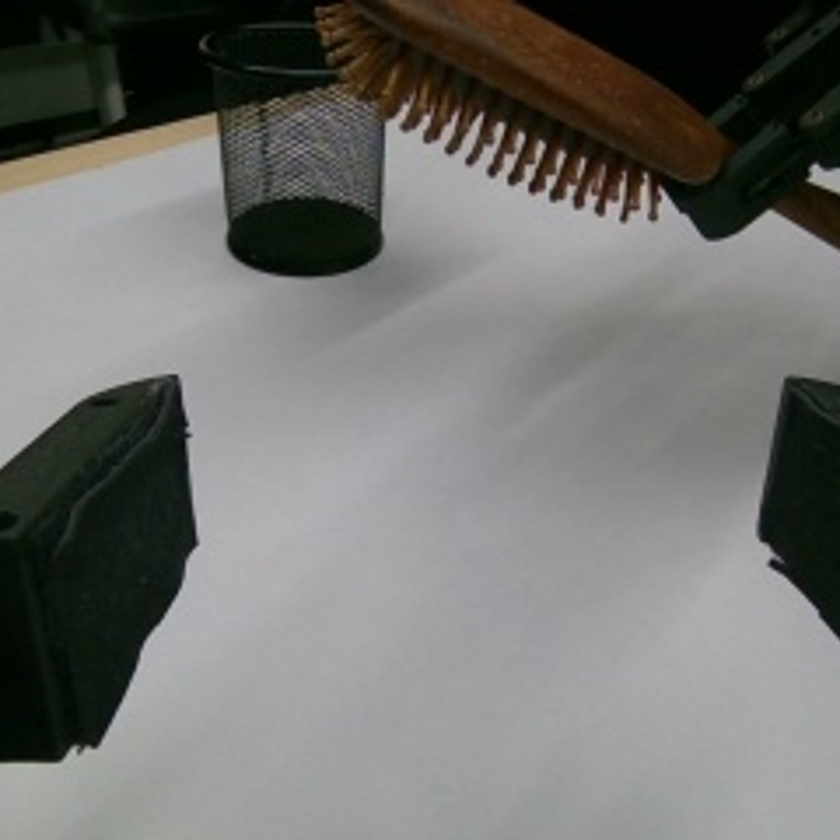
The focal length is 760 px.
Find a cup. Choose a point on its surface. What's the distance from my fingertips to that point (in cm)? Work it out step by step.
Where the fingertips would meet: at (497, 433), depth ≈ 11.2 cm
Cup: at (299, 148), depth ≈ 34.2 cm
Ahead = object depth − fingertip depth = 34.2 − 11.2 = 23.0 cm
Right of the fingertips ≈ -6.9 cm
Down from the fingertips ≈ -12.5 cm
Straight-line distance = √(ahead² + right² + down²) = √(23.0² + (-6.9)² + (-12.5)²) = 27.1 cm
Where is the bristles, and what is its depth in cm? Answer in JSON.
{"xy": [484, 113], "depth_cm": 24.0}
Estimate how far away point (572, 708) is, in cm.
20.9
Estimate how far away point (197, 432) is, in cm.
28.8
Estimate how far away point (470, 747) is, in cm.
19.8
